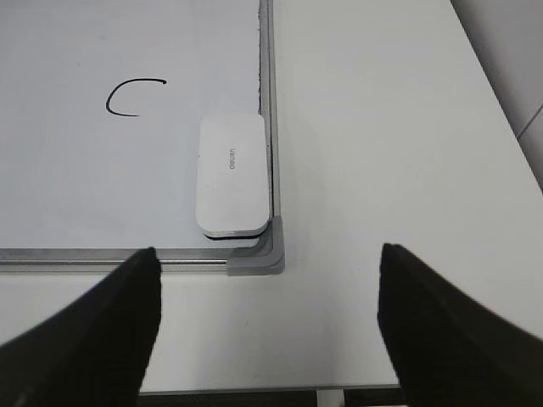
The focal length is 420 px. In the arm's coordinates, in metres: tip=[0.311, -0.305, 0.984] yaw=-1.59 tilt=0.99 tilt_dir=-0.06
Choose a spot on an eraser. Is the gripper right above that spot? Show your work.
Eraser: pixel (232, 174)
Spot straight below the gripper: (251, 377)
Offset right in the image ~ -0.017 m
Offset up in the image ~ 0.152 m
Image right, in the arm's axes = (cos(yaw), sin(yaw)) = (cos(-1.59), sin(-1.59)) = (-0.019, -1.000)
Image up, in the arm's axes = (-sin(yaw), cos(yaw)) = (1.000, -0.019)
Move = offset right * image right + offset up * image up = -0.017 * (-0.019, -1.000) + 0.152 * (1.000, -0.019) = (0.152, 0.014) m
New position = tip + move = (0.311, -0.305) + (0.152, 0.014) = (0.463, -0.291) m
Distance to move = sqrt(0.152**2 + 0.014**2) = 0.153 m
Lined up (within 0.02 m)? 0.153 >= 0.02, so no
